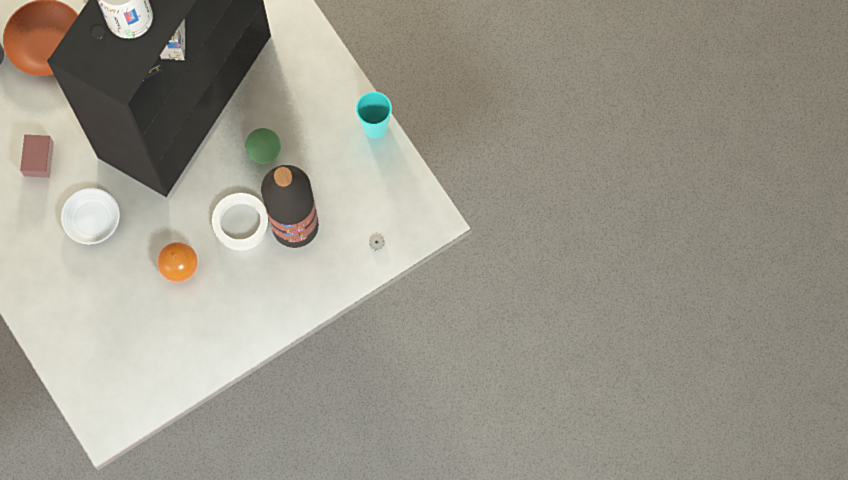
What's the camera's distance to the cup at pixel [374, 113]? No need to be exact. Spell it out. -> Thirteen feet.
Camera-to-ball at pixel [263, 145] range? No need to be exact. Spell it out. -> Thirteen feet.
Quick one: depth of the point at [113, 159]? No need to be exact. Spell it out. -> Thirteen feet.
the depth at the point at [563, 125]? No need to be exact. Spell it out. -> Fifteen feet.
Tell me the distance from the viewpoint to the bottle at pixel [290, 206]. No need to be exact. Spell it out. -> Twelve feet.
In this image, is the point at [207, 131] over 6.9 feet away from the camera? (yes/no) -> Yes.
